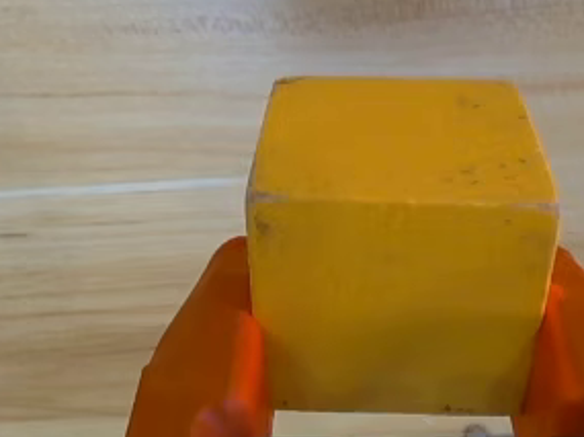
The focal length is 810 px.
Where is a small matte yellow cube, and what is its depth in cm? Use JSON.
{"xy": [402, 208], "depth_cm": 10.8}
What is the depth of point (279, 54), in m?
0.209
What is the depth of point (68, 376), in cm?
26.8
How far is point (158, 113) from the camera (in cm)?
21.7
